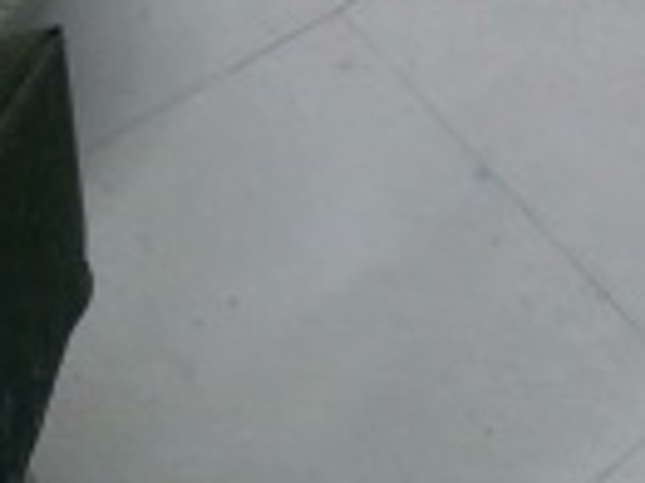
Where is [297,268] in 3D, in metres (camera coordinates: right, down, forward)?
(-0.004, 0.004, 0.173)

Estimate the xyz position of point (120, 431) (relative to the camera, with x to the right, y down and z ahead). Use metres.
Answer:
(-0.030, 0.028, 0.160)

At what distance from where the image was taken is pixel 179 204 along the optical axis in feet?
0.58

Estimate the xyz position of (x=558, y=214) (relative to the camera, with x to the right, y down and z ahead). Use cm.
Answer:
(4.0, -0.5, 17.9)

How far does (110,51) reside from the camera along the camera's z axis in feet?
0.63

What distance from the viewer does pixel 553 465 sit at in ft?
0.52

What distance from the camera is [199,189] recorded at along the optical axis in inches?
7.07

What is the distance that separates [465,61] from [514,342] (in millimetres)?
55

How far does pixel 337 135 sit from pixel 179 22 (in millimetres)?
38

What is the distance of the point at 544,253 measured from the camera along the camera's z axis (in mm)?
176

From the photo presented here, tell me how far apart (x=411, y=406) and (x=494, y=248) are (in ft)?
0.10

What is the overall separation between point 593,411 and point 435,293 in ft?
0.10

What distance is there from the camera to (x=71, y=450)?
159 mm

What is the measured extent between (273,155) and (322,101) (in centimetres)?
1.4

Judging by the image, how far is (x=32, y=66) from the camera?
0.10 m

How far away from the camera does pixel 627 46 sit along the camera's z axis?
0.644ft

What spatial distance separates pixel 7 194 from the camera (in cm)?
9.0

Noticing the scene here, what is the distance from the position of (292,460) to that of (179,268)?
0.04 meters
